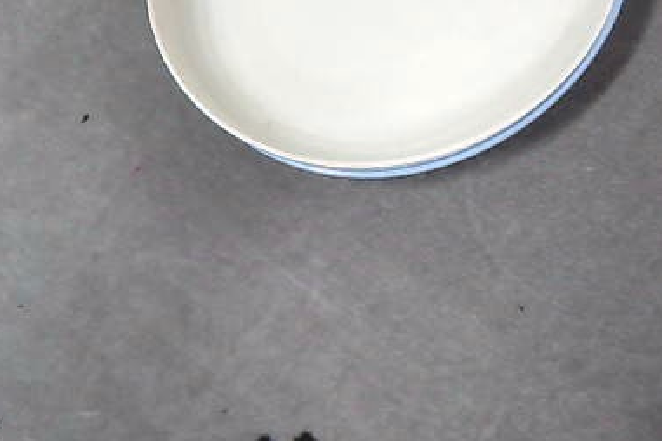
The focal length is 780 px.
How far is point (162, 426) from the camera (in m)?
0.344
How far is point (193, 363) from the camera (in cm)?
34.8
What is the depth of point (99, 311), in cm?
36.7
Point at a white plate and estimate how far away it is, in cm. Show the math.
Location: (369, 16)
Opposite edges: (150, 18), (614, 18)
Size in pixels = 614 − 150 = 464 px
True size ≈ 19.5 cm
Depth = focal length × true size / size in pixels = 780 × 19.5 / 464 = 32.8 cm
